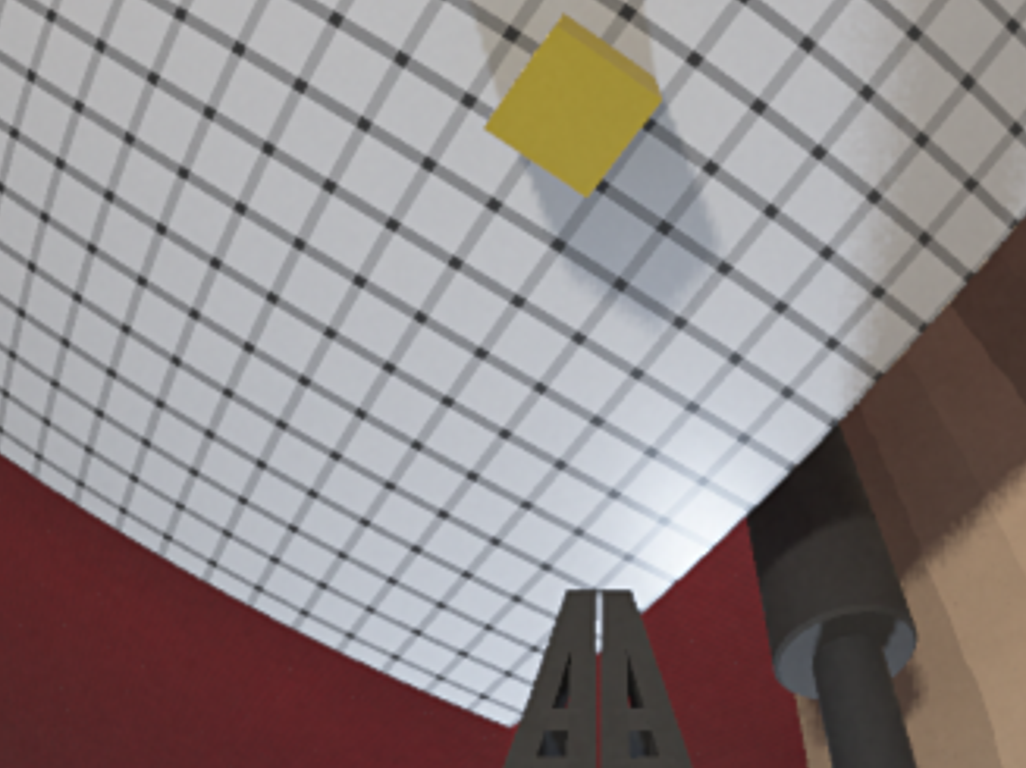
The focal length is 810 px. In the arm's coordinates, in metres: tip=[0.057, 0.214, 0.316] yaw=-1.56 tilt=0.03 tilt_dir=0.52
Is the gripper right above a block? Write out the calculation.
Block: at (575, 105)
Spot straight below the gripper: (609, 160)
Offset right in the image ≈ -0.011 m
Offset up in the image ≈ 0.033 m
Image right, in the arm's axes = (cos(yaw), sin(yaw)) = (cos(-1.56), sin(-1.56)) = (0.011, -1.000)
Image up, in the arm's axes = (-sin(yaw), cos(yaw)) = (1.000, 0.011)
Move = offset right * image right + offset up * image up = -0.011 * (0.011, -1.000) + 0.033 * (1.000, 0.011) = (0.033, 0.011) m
Target = tip + move = (0.057, 0.214) + (0.033, 0.011) = (0.090, 0.225) m
Length of the move = sqrt(0.033^2 + 0.011^2) = 0.035 m
Lined up (within 0.02 m)? 0.035 >= 0.02, so no
